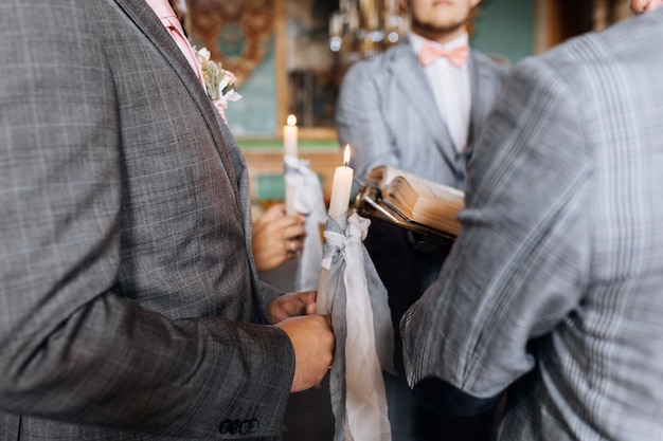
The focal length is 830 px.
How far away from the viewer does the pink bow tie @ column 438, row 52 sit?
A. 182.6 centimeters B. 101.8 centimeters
A
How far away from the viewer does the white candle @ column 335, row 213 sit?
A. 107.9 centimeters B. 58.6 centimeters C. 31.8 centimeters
A
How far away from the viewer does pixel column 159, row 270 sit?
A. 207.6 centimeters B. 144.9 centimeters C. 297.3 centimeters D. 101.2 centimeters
D
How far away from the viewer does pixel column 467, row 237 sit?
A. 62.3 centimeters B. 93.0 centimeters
B
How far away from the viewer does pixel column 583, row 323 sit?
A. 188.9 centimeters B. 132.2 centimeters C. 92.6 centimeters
C
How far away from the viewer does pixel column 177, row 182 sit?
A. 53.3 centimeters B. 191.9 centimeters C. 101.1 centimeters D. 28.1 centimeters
C
